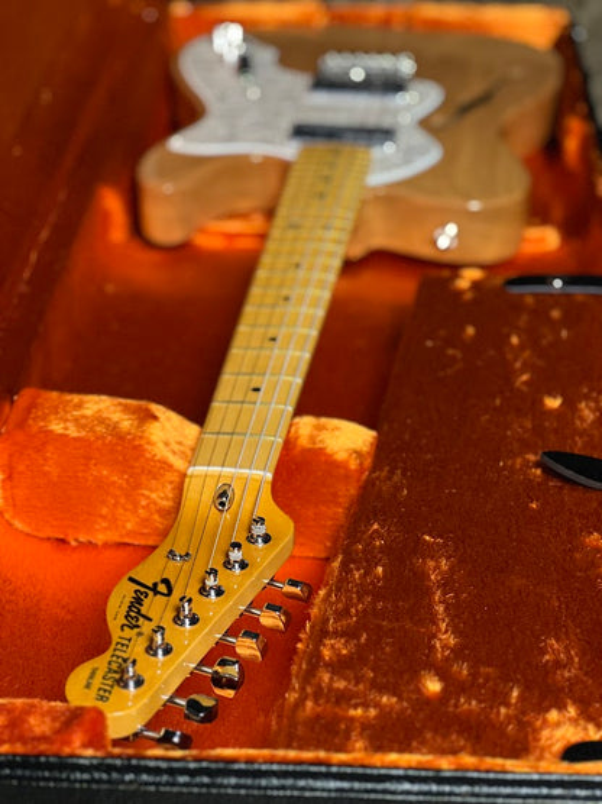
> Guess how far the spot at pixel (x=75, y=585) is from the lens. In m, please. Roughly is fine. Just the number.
1.19
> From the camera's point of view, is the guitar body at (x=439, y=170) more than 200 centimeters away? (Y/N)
N.
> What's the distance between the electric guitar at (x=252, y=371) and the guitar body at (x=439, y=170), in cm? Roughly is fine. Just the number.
31
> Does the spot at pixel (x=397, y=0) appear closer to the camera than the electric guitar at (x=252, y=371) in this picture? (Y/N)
N.
